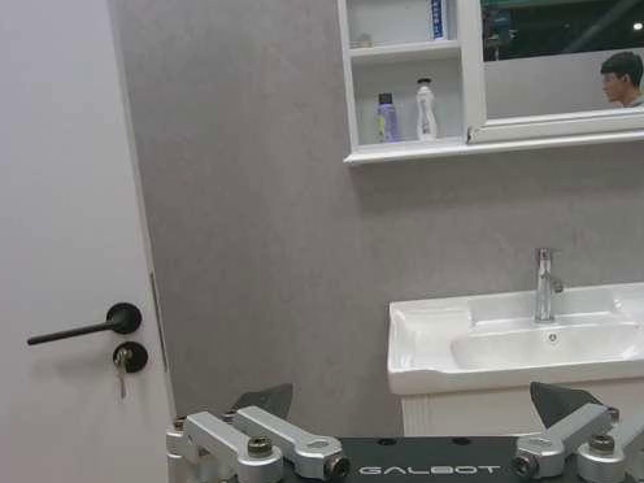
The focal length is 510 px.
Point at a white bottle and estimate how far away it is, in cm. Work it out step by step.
Position in the image: (426, 122)
Edge pixels: (427, 78), (427, 139)
Apparent span = 139 - 78 = 61 px
Physical span ≈ 14.8 cm
Distance from the camera = focal length · physical span / apparent span = 510 · 14.8 / 61 = 123.7 cm
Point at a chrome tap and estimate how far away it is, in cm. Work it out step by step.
Position in the image: (549, 284)
Edge pixels: (547, 323), (550, 249)
Apparent span = √((550 - 547)² + (323 - 249)²) = 74 px
Physical span ≈ 19.1 cm
Distance from the camera = focal length · physical span / apparent span = 510 · 19.1 / 74 = 131.6 cm
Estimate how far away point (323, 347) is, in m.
1.401
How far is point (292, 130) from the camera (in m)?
1.316
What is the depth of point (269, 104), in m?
1.307
